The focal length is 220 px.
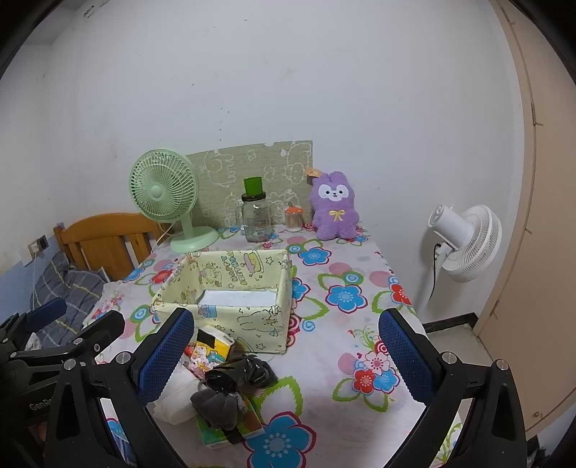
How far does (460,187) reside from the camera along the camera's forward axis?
66.9 centimetres

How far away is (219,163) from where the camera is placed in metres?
0.70

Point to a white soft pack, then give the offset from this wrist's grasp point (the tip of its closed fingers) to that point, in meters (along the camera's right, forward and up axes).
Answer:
[176,396], offset (-0.132, 0.068, -0.142)

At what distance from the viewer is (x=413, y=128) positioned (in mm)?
597

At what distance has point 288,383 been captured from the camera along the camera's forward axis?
0.26m

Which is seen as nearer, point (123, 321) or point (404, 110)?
point (123, 321)

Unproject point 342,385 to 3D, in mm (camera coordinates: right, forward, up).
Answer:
(75, 247, -184)

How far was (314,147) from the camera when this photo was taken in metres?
0.66

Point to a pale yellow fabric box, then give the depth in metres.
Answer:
(251,317), 0.266 metres

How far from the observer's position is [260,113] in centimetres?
61.6

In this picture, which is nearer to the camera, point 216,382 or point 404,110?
point 216,382

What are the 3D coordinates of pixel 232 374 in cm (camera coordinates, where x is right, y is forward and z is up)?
(-5.5, 19.5, -13.0)

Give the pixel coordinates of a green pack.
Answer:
(211, 434)

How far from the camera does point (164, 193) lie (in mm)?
510

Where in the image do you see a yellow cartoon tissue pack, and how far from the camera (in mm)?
[212, 351], 252 mm

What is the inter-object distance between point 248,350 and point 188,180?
1.449 feet

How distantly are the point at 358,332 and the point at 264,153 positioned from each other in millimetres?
594

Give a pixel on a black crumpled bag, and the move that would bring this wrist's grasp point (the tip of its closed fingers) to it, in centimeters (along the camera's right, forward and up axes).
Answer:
(248, 369), offset (-4.3, 9.2, -10.2)

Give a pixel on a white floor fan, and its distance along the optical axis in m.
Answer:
[464,241], 0.557 m

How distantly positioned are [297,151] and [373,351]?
0.61 metres

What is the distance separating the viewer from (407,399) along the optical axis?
20.5 cm

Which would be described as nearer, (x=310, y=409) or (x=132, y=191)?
(x=310, y=409)

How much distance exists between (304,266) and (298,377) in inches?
11.29
